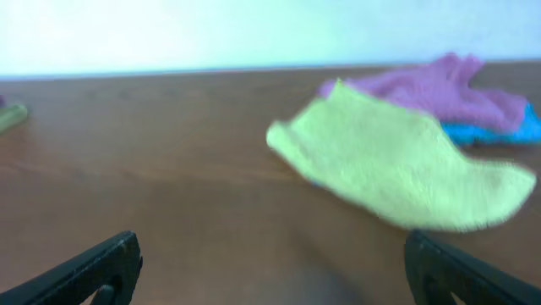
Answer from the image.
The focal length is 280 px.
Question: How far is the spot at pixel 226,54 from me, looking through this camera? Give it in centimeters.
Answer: 63.0 cm.

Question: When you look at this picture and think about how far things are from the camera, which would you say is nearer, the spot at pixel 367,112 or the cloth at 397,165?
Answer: The cloth at 397,165.

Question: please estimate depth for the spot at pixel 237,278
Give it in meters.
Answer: 0.263 m.

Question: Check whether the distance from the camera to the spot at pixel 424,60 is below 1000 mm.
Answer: Yes.

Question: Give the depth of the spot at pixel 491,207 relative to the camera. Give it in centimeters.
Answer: 26.8 cm.

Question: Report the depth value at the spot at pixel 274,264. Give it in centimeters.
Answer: 26.9 cm.

